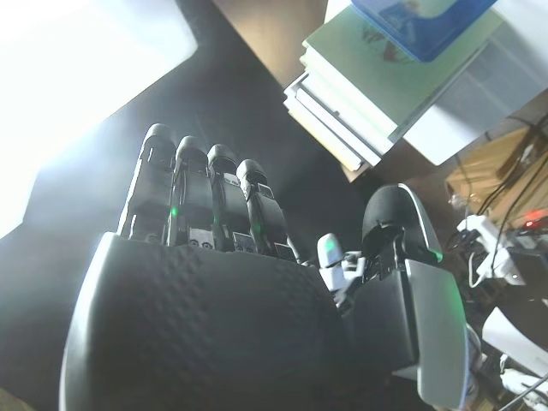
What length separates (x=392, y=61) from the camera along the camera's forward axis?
0.349 metres

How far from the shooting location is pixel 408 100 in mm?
346

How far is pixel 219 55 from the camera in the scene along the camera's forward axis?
78.9 centimetres

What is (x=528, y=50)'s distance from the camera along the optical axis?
0.388 m

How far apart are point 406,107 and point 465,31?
14.3cm

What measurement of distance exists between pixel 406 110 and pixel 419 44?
0.081 m

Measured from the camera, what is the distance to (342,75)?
34.8 centimetres

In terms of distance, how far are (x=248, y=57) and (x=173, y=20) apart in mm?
258

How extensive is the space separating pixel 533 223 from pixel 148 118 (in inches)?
39.29

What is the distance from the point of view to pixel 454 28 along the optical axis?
0.349 metres

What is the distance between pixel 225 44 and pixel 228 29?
38 mm

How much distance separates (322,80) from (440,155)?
45.6 cm

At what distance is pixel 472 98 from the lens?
51.7 centimetres

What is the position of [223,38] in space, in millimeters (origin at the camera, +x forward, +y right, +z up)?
(766, -163, 513)

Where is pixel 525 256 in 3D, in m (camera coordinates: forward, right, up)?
(0.562, 0.492, -0.062)

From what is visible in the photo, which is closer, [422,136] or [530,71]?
[530,71]

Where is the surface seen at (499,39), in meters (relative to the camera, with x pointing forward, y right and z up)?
(0.408, 0.323, 0.278)

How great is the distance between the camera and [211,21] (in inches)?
28.98

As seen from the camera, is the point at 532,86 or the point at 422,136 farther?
the point at 422,136

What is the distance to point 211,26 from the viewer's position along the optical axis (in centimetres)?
74.4
